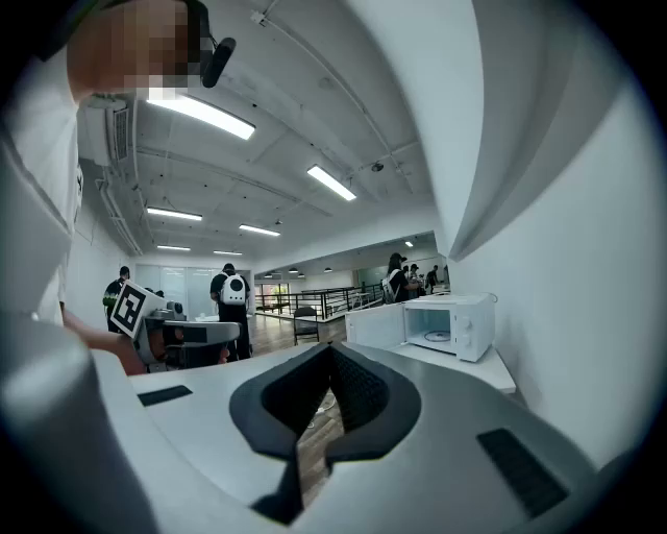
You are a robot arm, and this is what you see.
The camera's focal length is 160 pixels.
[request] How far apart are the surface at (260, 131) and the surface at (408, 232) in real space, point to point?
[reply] 11.5 feet
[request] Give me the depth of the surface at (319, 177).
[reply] 7.4 feet
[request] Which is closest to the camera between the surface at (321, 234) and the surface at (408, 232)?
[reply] the surface at (408, 232)
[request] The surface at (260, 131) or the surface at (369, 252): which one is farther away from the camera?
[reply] the surface at (369, 252)
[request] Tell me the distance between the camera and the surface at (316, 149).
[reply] 7.6 feet
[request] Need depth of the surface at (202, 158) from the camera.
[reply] 6.5 feet
